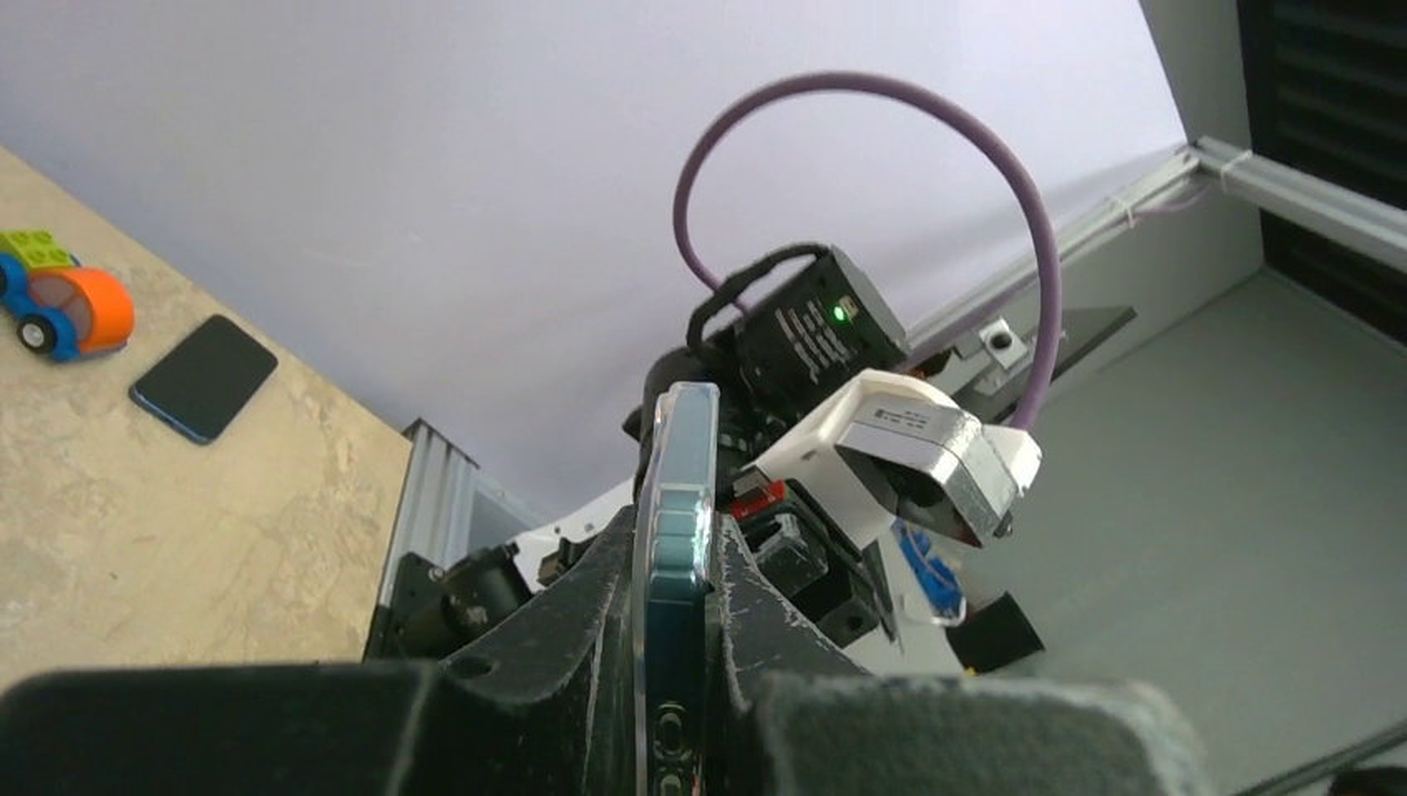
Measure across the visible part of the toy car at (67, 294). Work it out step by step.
Real size: about 8.3 cm
Opposite edges: (67, 252), (67, 360)
Size in pixels = 360 - 252 = 108 px
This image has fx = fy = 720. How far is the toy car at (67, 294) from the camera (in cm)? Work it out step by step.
Distance = focal length * real size / size in pixels = 720 * 8.3 / 108 = 55.3 cm
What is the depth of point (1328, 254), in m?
2.556
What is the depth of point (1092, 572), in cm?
265.0
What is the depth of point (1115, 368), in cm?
300.4
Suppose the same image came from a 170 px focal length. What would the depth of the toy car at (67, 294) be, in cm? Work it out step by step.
Distance = focal length * real size / size in pixels = 170 * 8.3 / 108 = 13.1 cm
